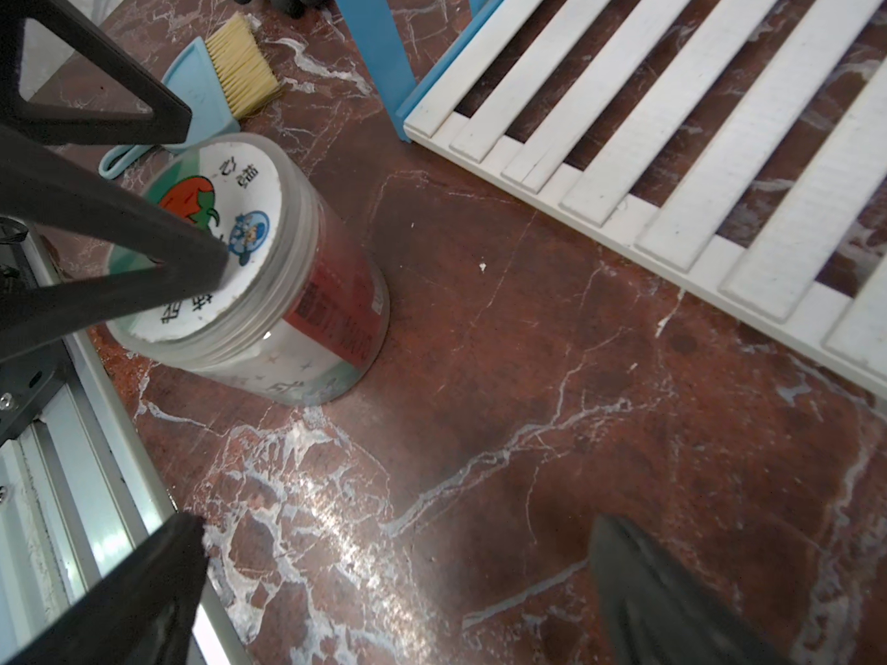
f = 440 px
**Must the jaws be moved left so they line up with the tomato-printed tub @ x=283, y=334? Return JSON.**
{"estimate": true}

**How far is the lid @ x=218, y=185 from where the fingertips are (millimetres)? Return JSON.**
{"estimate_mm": 123}

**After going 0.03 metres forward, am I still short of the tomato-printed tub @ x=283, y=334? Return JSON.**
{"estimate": true}

